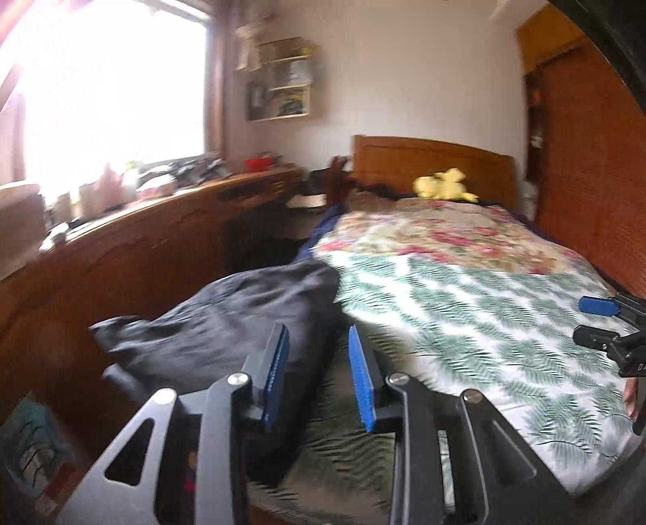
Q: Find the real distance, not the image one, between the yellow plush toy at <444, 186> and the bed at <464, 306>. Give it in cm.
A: Roughly 139.4 centimetres.
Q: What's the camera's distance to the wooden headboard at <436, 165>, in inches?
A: About 68.1 inches.
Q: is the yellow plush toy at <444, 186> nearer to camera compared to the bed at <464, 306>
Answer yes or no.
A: No
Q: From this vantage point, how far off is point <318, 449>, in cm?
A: Point <318, 449> sits about 25.6 centimetres away.
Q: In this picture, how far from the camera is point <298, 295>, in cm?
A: 35.8 centimetres, roughly.
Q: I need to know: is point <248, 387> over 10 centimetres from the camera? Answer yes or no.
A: No
